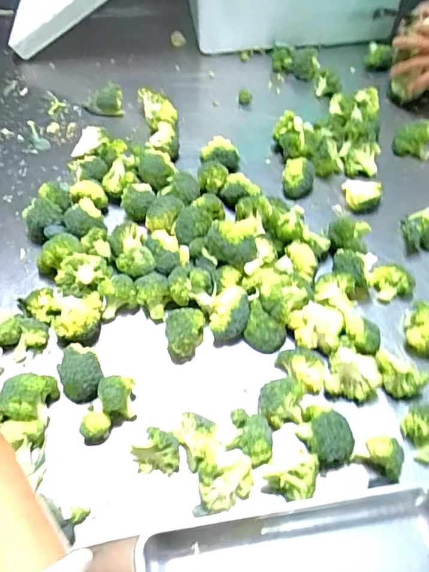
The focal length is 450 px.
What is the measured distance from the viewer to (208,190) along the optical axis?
672 millimetres

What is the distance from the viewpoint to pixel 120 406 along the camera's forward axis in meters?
0.47

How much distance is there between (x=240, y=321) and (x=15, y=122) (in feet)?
1.86

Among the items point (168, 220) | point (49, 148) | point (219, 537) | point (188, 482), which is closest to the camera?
point (219, 537)

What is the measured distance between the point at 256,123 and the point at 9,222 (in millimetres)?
464

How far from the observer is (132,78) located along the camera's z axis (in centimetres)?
86.8

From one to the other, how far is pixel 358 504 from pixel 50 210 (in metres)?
0.52

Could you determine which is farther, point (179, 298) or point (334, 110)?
point (334, 110)

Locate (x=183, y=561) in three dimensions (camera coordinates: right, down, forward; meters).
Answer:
(-0.024, 0.206, 0.334)

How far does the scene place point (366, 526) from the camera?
1.125 ft

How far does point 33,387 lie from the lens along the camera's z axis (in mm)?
476

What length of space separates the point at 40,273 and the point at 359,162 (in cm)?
50.5

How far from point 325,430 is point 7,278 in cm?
45.1

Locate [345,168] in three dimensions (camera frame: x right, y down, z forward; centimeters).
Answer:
(20.9, -18.7, 71.2)

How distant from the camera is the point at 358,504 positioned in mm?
348

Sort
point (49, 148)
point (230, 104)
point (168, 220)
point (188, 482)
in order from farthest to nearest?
point (230, 104)
point (49, 148)
point (168, 220)
point (188, 482)

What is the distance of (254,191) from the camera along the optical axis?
0.66 m

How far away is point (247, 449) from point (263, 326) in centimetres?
14.3

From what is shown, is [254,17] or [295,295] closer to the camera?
[295,295]

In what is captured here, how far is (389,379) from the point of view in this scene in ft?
1.67

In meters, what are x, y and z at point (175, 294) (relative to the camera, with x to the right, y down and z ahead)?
(-0.047, 0.011, 0.542)

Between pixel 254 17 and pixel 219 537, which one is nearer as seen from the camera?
pixel 219 537

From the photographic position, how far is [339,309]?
550 millimetres
